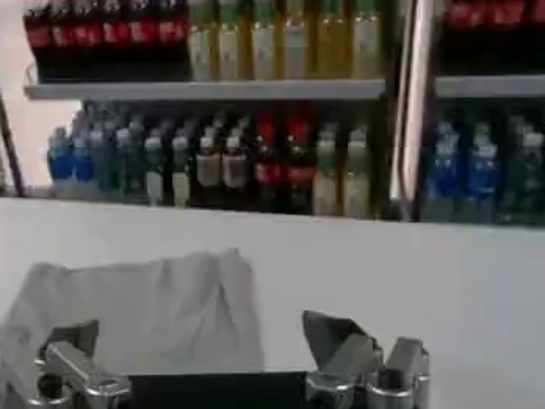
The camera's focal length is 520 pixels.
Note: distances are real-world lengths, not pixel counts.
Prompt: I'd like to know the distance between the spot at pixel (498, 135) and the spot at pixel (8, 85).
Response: ~1.8 metres.

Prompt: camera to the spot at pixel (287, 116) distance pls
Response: ~1.3 metres.

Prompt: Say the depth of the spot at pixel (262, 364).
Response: ~0.3 metres.

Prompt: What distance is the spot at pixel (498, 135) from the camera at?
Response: ~1.2 metres.

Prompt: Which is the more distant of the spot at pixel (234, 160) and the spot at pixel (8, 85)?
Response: The spot at pixel (8, 85).

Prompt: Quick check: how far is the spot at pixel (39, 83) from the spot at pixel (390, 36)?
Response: ~0.8 metres.

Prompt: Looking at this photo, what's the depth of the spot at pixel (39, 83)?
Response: ~1.3 metres.

